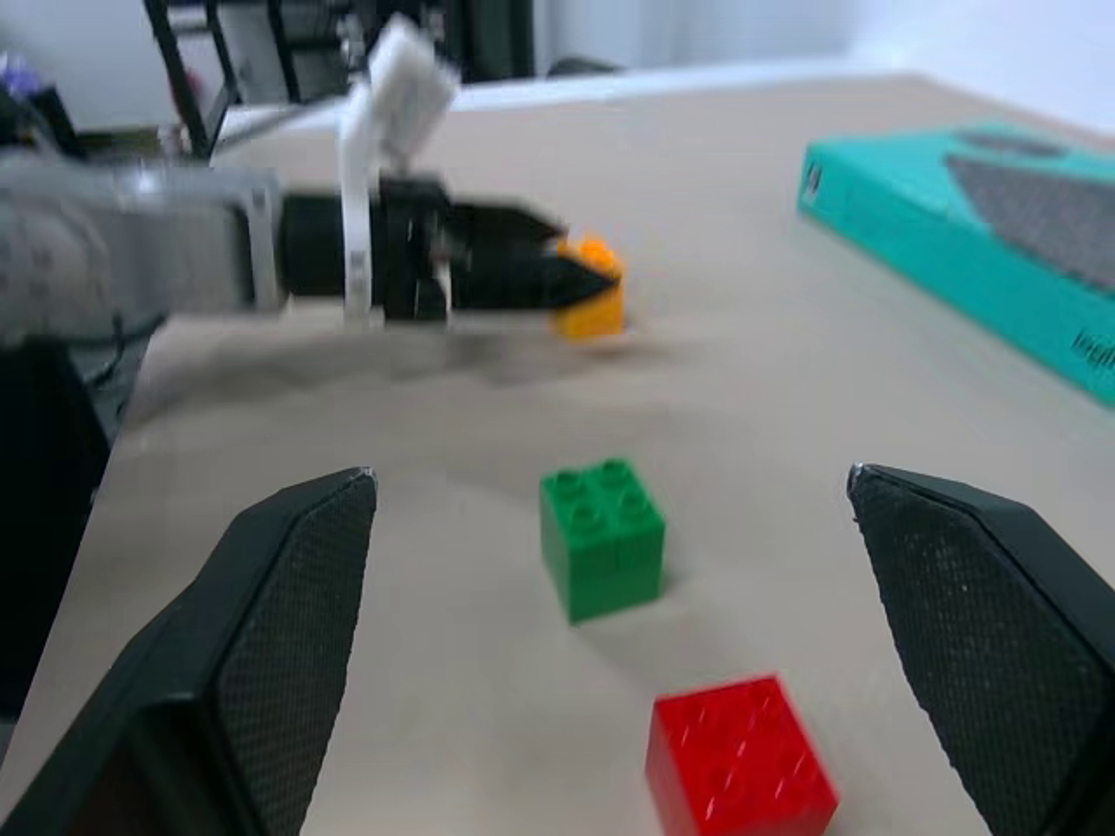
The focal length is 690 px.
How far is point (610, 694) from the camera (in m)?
0.197
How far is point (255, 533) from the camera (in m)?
0.071
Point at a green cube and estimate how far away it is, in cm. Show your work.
Pixel: (601, 521)
Edges: (585, 469), (622, 607)
Size in the image = √((622 - 585)² + (607 - 469)²) = 143 px
Real size ≈ 4.4 cm
Distance from the camera = focal length · real size / size in the image = 690 · 4.4 / 143 = 21.2 cm
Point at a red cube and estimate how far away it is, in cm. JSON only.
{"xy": [734, 767], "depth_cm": 14.0}
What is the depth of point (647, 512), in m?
0.197
